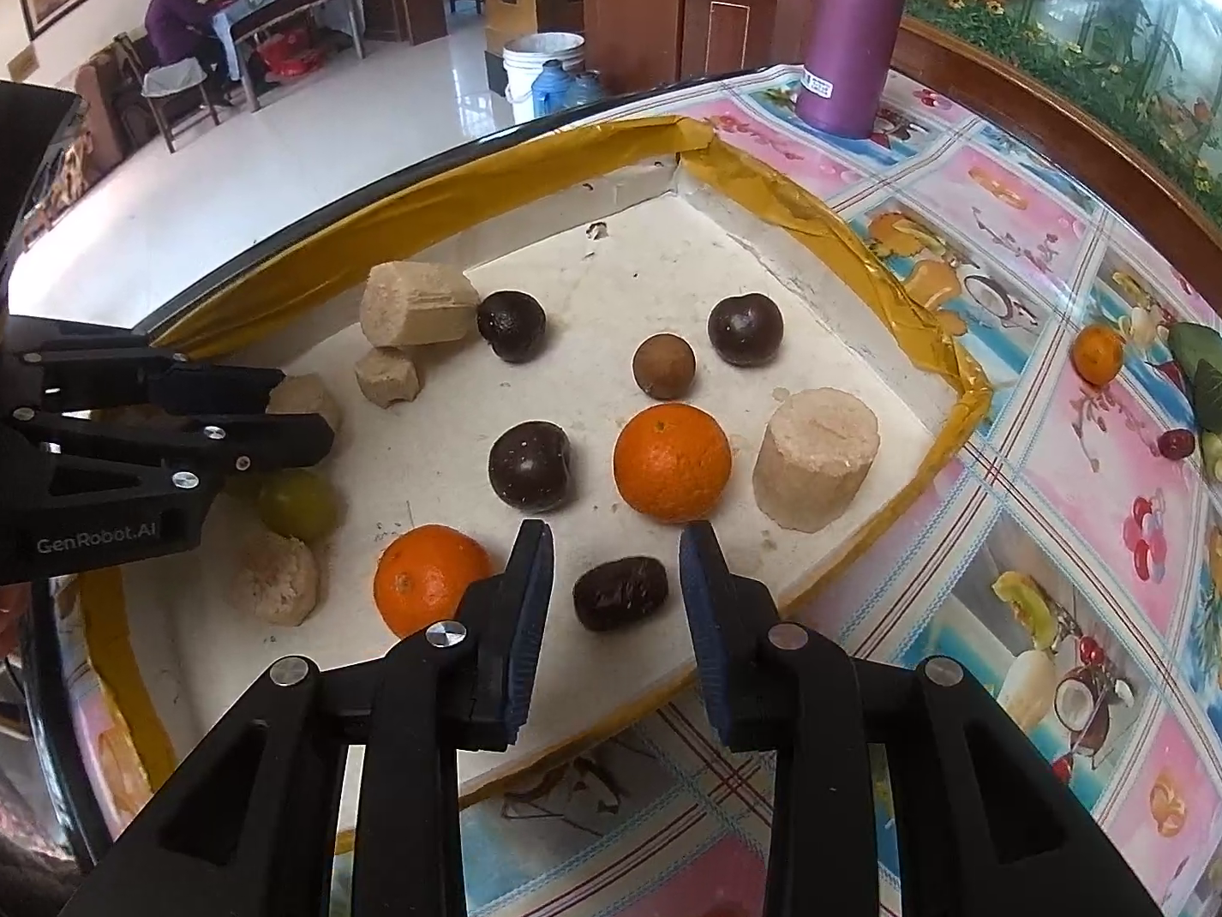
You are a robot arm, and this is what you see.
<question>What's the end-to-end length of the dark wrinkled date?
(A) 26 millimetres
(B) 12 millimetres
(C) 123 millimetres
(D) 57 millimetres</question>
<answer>A</answer>
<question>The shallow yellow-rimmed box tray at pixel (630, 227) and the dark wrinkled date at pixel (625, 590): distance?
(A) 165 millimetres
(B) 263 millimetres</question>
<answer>A</answer>
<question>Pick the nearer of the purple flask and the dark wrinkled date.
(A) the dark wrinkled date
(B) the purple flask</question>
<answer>A</answer>
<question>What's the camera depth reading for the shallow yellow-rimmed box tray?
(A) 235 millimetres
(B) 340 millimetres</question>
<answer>A</answer>
